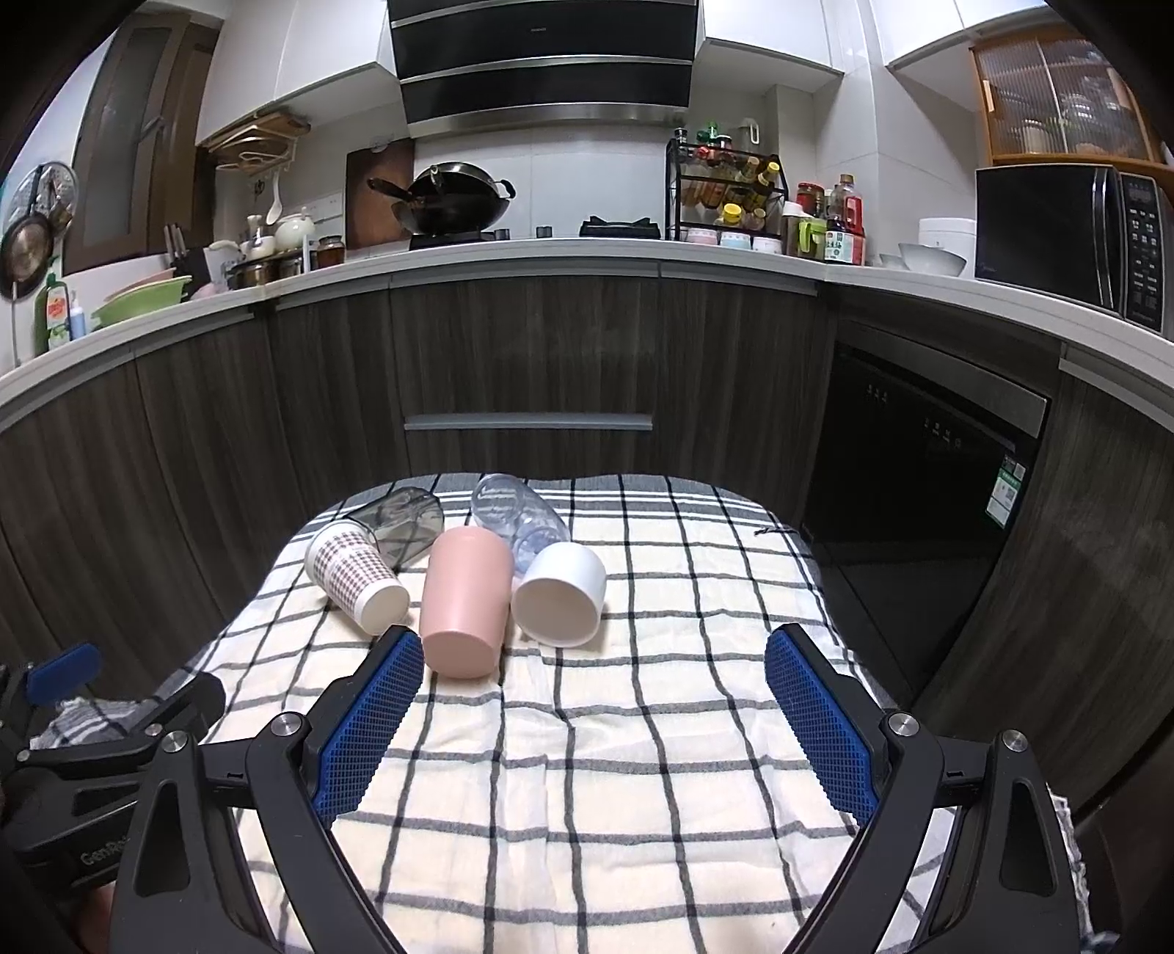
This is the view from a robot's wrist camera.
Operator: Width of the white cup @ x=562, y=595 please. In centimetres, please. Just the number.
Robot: 6.5
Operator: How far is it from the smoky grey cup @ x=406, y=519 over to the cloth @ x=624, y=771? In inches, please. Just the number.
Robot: 12.4
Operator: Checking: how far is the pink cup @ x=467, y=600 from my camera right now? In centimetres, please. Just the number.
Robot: 30.3
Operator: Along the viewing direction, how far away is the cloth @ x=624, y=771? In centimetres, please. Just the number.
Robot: 24.3
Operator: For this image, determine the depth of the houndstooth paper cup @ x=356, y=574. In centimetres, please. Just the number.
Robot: 32.5
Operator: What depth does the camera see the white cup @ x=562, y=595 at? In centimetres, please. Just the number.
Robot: 31.8
